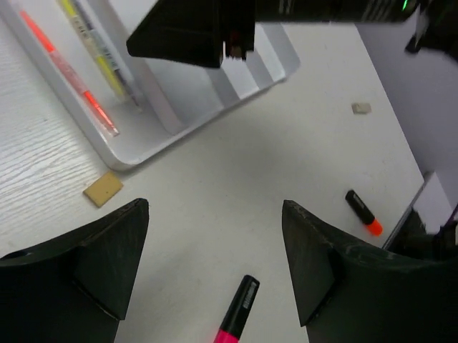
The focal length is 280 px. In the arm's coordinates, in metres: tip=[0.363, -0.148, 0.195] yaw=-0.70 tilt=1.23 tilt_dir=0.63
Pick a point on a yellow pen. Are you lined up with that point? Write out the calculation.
Yellow pen: at (72, 14)
Spot straight below the gripper: (124, 227)
Error right in the image: about -0.080 m
Error up in the image: about 0.221 m
Image right, in the arm's axes = (cos(yaw), sin(yaw)) = (cos(-0.70), sin(-0.70)) = (0.765, -0.644)
Image up, in the arm's axes = (-sin(yaw), cos(yaw)) = (0.644, 0.765)
Move = error right * image right + error up * image up = -0.080 * (0.765, -0.644) + 0.221 * (0.644, 0.765) = (0.081, 0.221) m
New position = tip + move = (0.363, -0.148) + (0.081, 0.221) = (0.444, 0.073) m
Distance to move = sqrt(0.081^2 + 0.221^2) = 0.235 m
Lined up (within 0.02 m)? 0.235 >= 0.02, so no
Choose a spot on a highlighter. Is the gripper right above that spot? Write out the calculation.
Highlighter: at (231, 329)
Spot straight below the gripper: (124, 227)
Error right in the image: about 0.131 m
Error up in the image: about -0.113 m
Image right, in the arm's axes = (cos(yaw), sin(yaw)) = (cos(-0.70), sin(-0.70)) = (0.765, -0.644)
Image up, in the arm's axes = (-sin(yaw), cos(yaw)) = (0.644, 0.765)
Move = error right * image right + error up * image up = 0.131 * (0.765, -0.644) + (-0.113) * (0.644, 0.765) = (0.027, -0.171) m
New position = tip + move = (0.363, -0.148) + (0.027, -0.171) = (0.390, -0.319) m
Distance to move = sqrt(0.027^2 + (-0.171)^2) = 0.173 m
Lined up (within 0.02 m)? 0.173 >= 0.02, so no
